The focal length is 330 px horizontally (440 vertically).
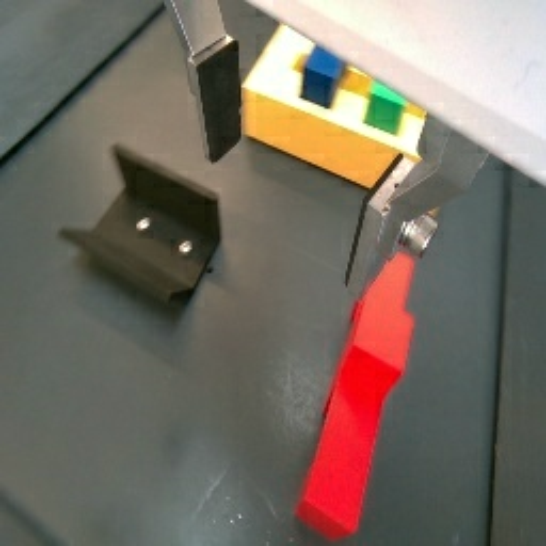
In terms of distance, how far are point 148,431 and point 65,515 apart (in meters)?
0.068

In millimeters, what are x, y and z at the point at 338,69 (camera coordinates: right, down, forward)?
(74, -159, 345)

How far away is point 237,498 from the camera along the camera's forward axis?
9.73 inches

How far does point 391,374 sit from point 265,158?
0.867ft

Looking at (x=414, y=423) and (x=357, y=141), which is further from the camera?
(x=357, y=141)

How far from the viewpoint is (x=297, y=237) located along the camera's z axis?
351mm

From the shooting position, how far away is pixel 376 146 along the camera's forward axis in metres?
0.344

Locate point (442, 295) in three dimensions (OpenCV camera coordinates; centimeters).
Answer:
(17.3, 1.7, 32.7)

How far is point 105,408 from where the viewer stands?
0.271 m

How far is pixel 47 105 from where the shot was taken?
1.362 feet

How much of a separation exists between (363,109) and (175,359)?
273 mm

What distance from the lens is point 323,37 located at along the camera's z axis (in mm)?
75

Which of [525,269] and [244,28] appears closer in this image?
[525,269]

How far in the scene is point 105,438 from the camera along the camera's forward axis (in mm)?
261

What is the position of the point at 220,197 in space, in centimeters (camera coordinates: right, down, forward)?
(-5.1, -6.3, 37.1)

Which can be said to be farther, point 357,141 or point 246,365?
point 357,141

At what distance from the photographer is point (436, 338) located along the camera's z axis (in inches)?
12.10

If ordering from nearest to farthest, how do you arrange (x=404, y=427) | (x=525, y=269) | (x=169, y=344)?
1. (x=404, y=427)
2. (x=169, y=344)
3. (x=525, y=269)

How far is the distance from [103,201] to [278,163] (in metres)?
0.199

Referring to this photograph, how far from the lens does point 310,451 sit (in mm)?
263

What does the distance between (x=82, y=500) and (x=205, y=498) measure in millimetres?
91

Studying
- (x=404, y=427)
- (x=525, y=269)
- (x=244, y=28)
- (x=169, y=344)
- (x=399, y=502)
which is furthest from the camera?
(x=244, y=28)

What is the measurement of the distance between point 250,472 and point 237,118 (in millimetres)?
195
